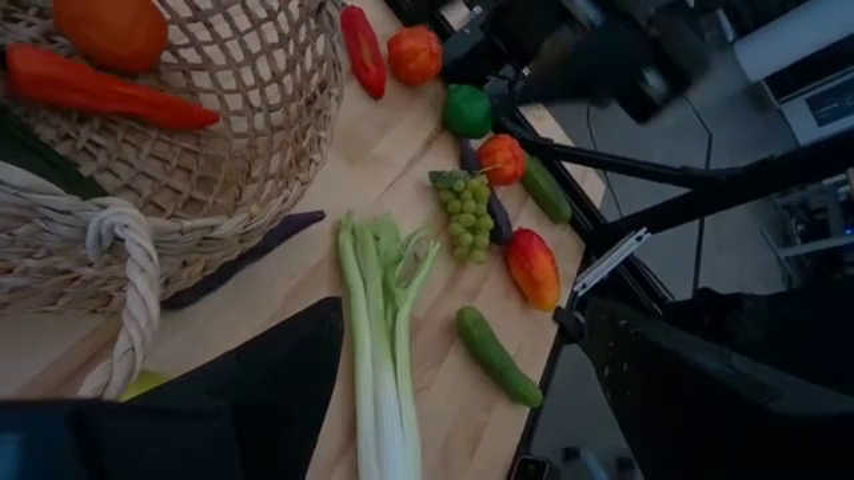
Q: Compared with the spot now at the image centre, does the basket at <206, 186> slip out of the picture earlier or later when the camera turns left?
A: Later
Q: Which direction in the picture, right or left, would the leek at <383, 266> travel if it were pushed directly away from the gripper?
A: Left
